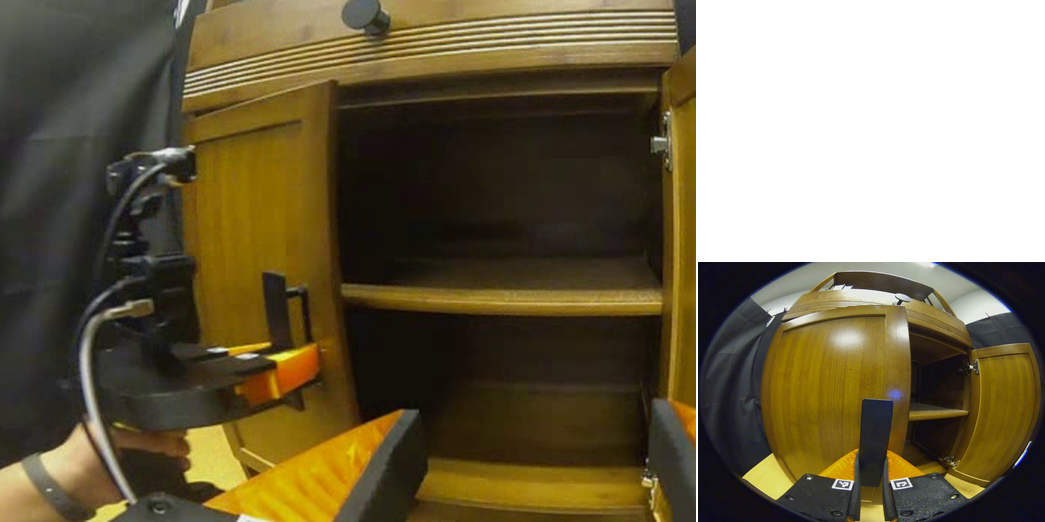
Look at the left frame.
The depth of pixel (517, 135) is 86.3 cm.
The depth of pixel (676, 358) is 34.9 cm.
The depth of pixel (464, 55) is 41.3 cm.
